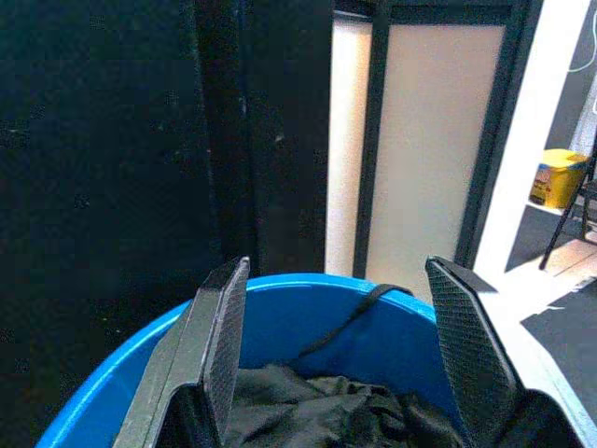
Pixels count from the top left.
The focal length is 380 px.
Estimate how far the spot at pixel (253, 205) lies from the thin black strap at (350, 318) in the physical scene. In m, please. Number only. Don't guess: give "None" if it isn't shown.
0.154
